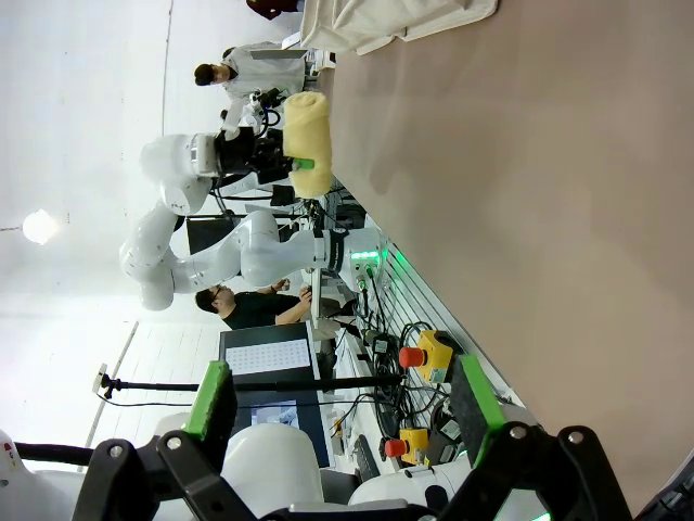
Say how far the basket seen at [396, 22] is from the yellow towel seen at [307, 136]. Use mm. Number only.
299
I'm wondering how far the spot at [362, 367] is from the spot at [324, 135]. Use mm. Number only.
766
depth of the basket seen at [396, 22]
Use mm. Number only.
405
